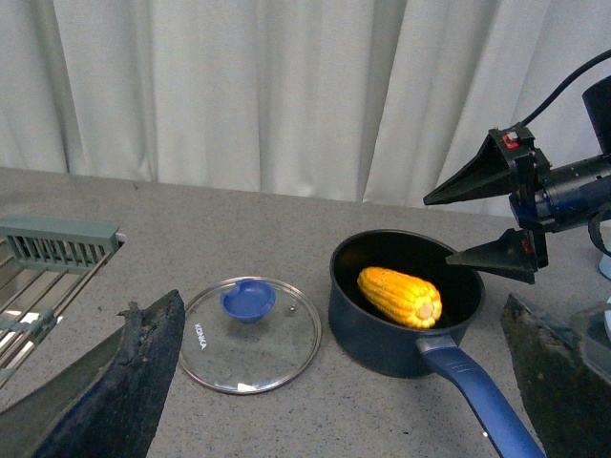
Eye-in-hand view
side offset from the jaws to the pot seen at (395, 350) = 80 mm to the right
estimated depth of the pot = 378 mm
Image vertical correction to aim the gripper at the pot = down
